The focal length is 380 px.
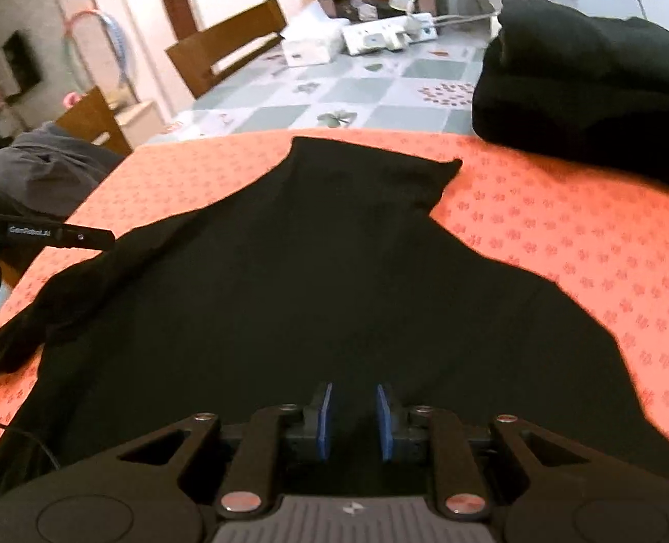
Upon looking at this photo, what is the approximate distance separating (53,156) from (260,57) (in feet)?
1.701

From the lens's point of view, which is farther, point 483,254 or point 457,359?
point 483,254

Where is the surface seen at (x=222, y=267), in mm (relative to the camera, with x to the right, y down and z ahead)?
(-93, -4, 312)

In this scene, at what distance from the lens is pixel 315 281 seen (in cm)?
28.2

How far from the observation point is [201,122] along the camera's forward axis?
582 mm

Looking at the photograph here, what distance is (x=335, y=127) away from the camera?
0.465 metres

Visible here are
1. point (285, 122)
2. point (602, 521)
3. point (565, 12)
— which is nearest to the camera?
point (602, 521)

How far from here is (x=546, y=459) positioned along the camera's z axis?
0.067 meters

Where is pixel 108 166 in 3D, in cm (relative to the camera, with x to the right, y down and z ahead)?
(-45.0, -21.5, 65.5)

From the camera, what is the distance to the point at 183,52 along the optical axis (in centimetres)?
68.8

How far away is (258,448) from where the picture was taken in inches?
2.88

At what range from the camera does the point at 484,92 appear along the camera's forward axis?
1.099ft

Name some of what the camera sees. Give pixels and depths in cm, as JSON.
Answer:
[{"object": "black garment", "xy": [314, 284], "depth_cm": 28.0}, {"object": "orange flower-print mat", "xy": [571, 243], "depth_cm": 26.9}]

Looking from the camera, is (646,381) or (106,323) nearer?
(646,381)

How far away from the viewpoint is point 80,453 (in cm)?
22.1

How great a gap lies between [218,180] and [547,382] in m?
0.390

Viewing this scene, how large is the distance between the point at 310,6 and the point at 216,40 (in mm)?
266

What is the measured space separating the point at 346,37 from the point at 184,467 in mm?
770
